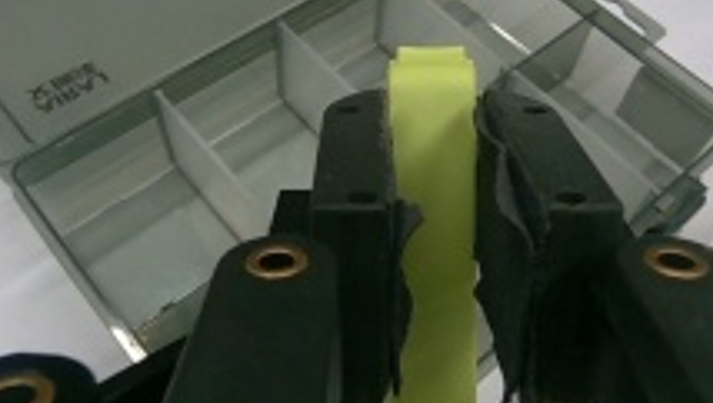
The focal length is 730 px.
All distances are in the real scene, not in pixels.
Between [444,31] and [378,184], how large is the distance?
0.186 meters

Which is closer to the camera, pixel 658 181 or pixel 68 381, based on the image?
pixel 68 381

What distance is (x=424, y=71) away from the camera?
0.096 m

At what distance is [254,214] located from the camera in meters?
0.215

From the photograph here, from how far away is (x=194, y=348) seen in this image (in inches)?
2.55

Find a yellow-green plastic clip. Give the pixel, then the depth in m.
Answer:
[431,268], 0.101 m

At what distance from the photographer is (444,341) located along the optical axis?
0.318 feet

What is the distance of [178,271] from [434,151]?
0.161 metres

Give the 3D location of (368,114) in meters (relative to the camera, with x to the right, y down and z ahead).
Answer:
(0.002, -0.012, 0.100)

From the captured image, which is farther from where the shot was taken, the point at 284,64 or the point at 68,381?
the point at 284,64

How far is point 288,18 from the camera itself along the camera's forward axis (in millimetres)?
251

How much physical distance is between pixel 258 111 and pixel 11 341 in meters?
0.114

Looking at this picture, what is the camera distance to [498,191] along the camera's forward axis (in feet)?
0.293

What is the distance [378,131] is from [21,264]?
0.186 m

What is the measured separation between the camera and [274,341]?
2.56 inches

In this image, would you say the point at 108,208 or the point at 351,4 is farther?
the point at 351,4

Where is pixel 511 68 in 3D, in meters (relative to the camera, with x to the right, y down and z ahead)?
(0.052, -0.045, 0.240)

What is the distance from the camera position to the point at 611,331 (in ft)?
0.254
